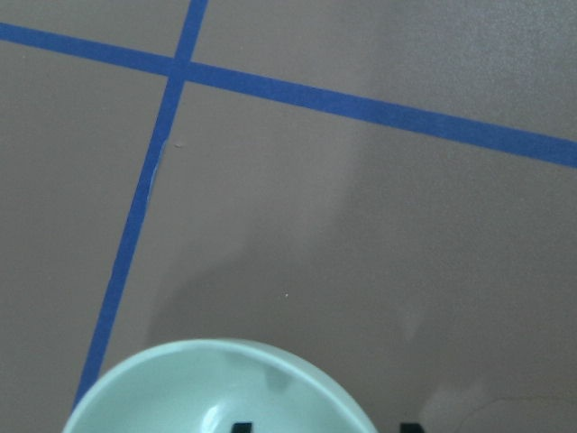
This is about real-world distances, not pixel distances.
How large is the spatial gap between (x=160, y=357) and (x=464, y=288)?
12.2 centimetres

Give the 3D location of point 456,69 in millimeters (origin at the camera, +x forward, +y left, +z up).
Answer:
(176, -71, 62)

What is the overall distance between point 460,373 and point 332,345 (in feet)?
0.175

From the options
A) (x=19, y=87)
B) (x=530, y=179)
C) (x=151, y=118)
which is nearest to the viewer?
(x=530, y=179)

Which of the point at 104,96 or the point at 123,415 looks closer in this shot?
the point at 123,415

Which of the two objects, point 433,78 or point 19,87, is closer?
point 433,78

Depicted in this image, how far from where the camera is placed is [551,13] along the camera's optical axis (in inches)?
6.58

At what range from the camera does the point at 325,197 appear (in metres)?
0.189

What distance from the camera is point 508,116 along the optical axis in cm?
17.0

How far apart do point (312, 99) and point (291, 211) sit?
0.173 feet

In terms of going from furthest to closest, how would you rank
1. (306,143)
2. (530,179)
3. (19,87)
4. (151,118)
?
(19,87) > (151,118) > (306,143) > (530,179)

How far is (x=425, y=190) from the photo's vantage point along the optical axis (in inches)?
6.98

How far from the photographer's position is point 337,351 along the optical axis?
0.184 m

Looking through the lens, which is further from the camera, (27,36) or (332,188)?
(27,36)

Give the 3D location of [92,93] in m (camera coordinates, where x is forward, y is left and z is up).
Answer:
(0.227, 0.107, 0.066)

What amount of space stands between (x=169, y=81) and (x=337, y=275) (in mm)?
130

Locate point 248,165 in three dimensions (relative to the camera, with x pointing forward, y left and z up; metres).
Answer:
(0.200, 0.019, 0.024)

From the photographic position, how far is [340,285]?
0.185m

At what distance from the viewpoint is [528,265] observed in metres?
0.165

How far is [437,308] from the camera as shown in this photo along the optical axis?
17.4 centimetres

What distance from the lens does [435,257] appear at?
0.175 metres

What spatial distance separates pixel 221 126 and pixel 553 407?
185mm

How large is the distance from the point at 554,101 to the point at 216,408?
0.628 feet
